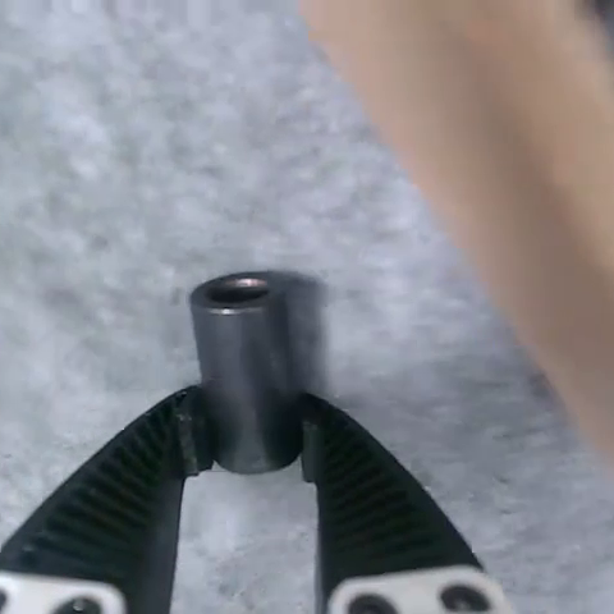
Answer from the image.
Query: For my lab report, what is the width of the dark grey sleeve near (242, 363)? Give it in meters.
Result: 0.018 m.
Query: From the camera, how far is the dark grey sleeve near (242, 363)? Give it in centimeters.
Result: 10.3 cm.
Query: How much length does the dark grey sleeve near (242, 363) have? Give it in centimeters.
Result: 3.9 cm.
